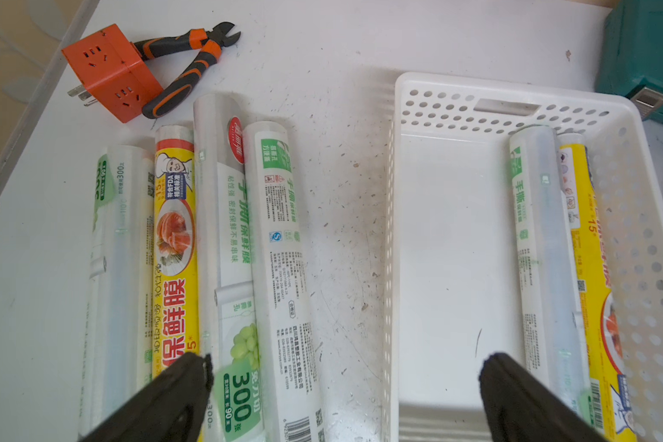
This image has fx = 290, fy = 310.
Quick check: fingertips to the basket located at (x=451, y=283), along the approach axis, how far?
Approximately 17.9 cm.
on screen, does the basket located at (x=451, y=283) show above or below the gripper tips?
The basket located at (x=451, y=283) appears above the gripper tips in the photo.
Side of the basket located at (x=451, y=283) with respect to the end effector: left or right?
Right, as far as I can tell.
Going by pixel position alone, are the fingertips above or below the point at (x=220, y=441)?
The fingertips appear above the point at (x=220, y=441) in the shot.
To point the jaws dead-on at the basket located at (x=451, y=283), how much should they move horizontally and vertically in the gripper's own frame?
It's 11.4 cm to the right and 12.5 cm down.
